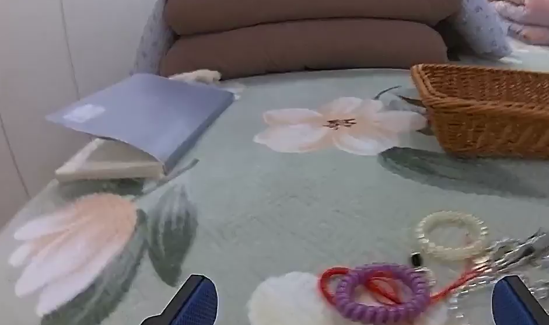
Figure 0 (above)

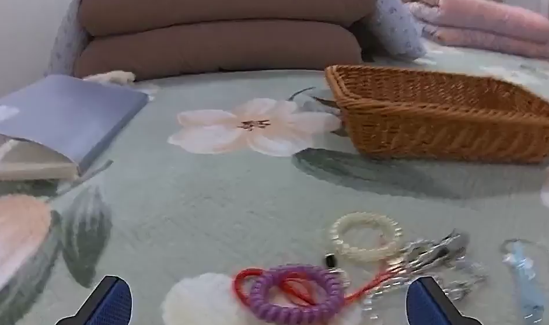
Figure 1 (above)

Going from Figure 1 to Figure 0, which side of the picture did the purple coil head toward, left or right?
right
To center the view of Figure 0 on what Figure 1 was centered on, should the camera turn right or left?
right
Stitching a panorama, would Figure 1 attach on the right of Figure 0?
yes
